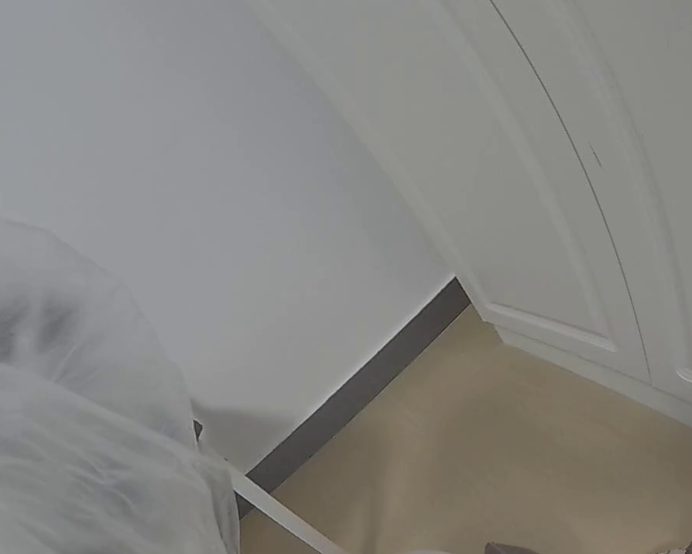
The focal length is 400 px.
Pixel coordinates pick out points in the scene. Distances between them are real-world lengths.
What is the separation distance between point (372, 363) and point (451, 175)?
0.569 meters

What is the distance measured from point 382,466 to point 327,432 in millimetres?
222

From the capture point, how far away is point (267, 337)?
896 mm

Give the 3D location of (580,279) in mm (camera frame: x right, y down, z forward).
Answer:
(308, -6, 494)

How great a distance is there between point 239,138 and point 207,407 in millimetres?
608

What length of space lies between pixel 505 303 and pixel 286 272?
0.466 m

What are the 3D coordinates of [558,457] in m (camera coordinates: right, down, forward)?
(0.360, 0.279, 0.579)

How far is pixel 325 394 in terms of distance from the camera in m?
0.964

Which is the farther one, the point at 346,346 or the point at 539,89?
the point at 346,346

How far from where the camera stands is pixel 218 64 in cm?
79.7

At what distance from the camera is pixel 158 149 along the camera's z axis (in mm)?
770

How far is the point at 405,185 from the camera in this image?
28.04 inches

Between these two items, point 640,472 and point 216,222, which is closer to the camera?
point 640,472

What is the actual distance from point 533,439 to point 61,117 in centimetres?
110.0

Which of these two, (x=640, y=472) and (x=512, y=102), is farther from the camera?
(x=640, y=472)

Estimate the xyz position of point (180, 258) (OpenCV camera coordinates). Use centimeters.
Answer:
(-34.8, -4.8, 80.9)

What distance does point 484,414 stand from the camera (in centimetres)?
75.4

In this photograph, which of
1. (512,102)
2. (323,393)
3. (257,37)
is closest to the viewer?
(512,102)

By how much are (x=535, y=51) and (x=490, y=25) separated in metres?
0.048

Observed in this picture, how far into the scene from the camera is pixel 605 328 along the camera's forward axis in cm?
51.0

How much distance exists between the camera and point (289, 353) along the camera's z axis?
0.918 metres

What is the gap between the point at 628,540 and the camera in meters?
0.403

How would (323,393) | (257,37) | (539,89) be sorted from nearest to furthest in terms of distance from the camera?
(539,89) < (257,37) < (323,393)
